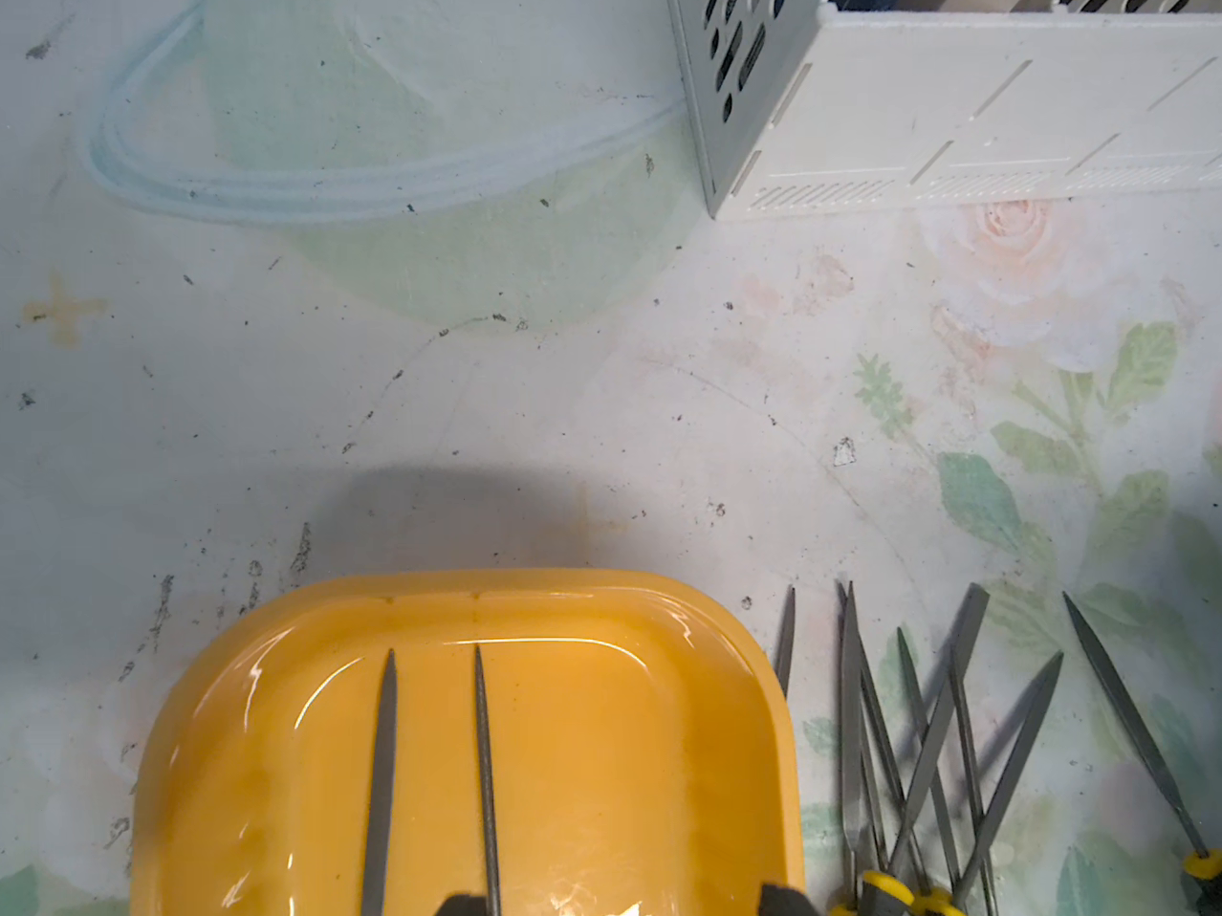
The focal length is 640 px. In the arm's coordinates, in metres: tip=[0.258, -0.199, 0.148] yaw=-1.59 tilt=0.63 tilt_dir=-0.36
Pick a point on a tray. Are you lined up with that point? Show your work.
Tray: pixel (639, 717)
Spot straight below the gripper: (530, 739)
Offset right in the picture ≈ 0.040 m
Offset up in the picture ≈ 0.006 m
Picture right, in the arm's axes = (cos(yaw), sin(yaw)) = (cos(-1.59), sin(-1.59)) = (-0.019, -1.000)
Picture up, in the arm's axes = (-sin(yaw), cos(yaw)) = (1.000, -0.019)
Move = offset right × picture right + offset up × picture up = 0.040 × (-0.019, -1.000) + 0.006 × (1.000, -0.019) = (0.005, -0.040) m
Target = tip + move = (0.258, -0.199) + (0.005, -0.040) = (0.263, -0.239) m
Distance to move = √(0.005² + (-0.040)²) = 0.040 m
Lined up (within 0.02 m)? 0.040 ≥ 0.02, so no
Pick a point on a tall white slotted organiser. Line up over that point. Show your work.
Tall white slotted organiser: pixel (1219, 48)
Spot straight below the gripper: (530, 739)
Offset right in the picture ≈ 0.226 m
Offset up in the picture ≈ 0.221 m
Picture right, in the arm's axes = (cos(yaw), sin(yaw)) = (cos(-1.59), sin(-1.59)) = (-0.019, -1.000)
Picture up, in the arm's axes = (-sin(yaw), cos(yaw)) = (1.000, -0.019)
Move = offset right × picture right + offset up × picture up = 0.226 × (-0.019, -1.000) + 0.221 × (1.000, -0.019) = (0.217, -0.230) m
Target = tip + move = (0.258, -0.199) + (0.217, -0.230) = (0.475, -0.429) m
Distance to move = √(0.217² + (-0.230)²) = 0.316 m
Lined up before the move (within 0.02 m)? 0.316 ≥ 0.02, so no
